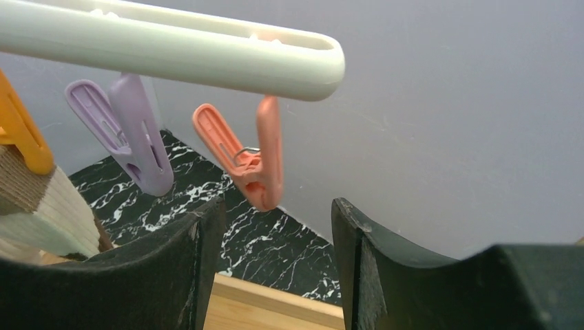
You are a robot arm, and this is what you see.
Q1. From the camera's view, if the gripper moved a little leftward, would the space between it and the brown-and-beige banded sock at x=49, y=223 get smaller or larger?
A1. Smaller

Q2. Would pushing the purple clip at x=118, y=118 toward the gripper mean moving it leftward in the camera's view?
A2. No

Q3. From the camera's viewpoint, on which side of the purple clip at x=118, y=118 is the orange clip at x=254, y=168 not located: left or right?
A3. Left

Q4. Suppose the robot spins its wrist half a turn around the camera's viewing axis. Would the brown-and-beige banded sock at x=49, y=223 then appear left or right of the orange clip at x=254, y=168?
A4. Right

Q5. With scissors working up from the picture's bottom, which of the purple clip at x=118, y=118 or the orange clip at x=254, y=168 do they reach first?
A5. The orange clip

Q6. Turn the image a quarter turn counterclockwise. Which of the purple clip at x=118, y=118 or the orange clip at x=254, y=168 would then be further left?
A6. The purple clip

